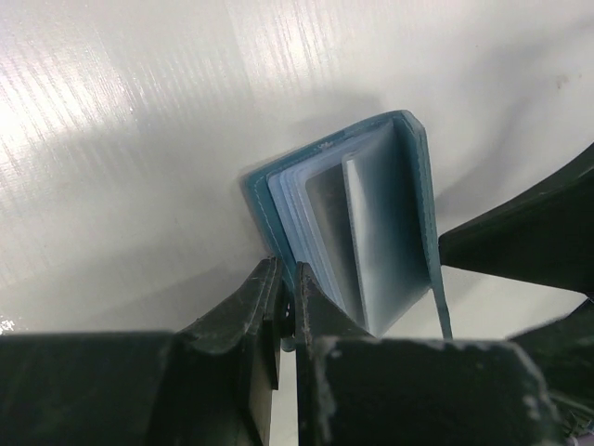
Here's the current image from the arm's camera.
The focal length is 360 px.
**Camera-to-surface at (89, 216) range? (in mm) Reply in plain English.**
That's 132 millimeters.

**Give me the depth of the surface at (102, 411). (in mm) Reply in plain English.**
The camera is 30 millimeters from the surface at (102, 411).

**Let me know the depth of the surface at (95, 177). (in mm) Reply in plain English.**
Approximately 130 millimeters.

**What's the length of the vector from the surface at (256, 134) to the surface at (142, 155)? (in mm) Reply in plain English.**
Estimated: 47 millimeters.

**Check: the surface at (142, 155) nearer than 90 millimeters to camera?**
nope

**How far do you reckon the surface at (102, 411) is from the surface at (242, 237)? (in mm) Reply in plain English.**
approx 133 millimeters

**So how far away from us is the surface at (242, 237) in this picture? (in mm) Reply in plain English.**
Its depth is about 162 millimeters.

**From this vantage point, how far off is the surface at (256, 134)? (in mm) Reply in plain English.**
156 millimeters or so.

